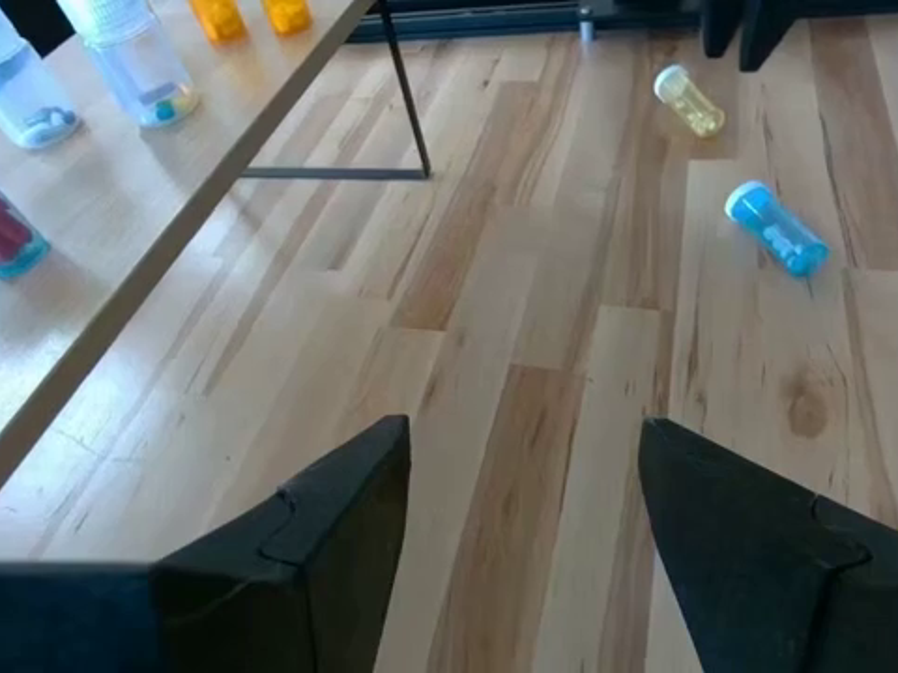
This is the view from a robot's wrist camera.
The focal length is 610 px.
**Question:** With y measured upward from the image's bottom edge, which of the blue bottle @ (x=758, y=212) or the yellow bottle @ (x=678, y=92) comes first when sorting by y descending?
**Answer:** The yellow bottle

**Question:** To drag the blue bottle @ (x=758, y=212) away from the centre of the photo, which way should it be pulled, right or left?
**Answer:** Right

